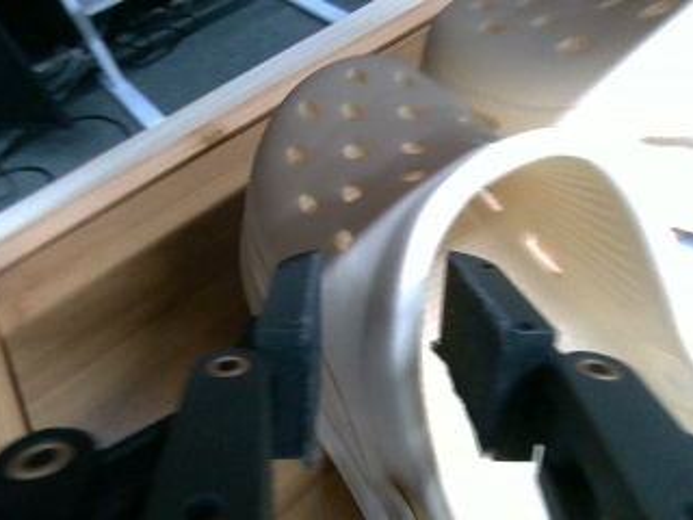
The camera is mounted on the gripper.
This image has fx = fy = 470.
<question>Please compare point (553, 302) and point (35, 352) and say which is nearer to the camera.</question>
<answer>point (553, 302)</answer>
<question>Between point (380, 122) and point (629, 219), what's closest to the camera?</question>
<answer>point (629, 219)</answer>
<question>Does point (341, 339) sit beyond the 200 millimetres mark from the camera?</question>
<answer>No</answer>
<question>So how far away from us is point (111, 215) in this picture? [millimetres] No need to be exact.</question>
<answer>257</answer>
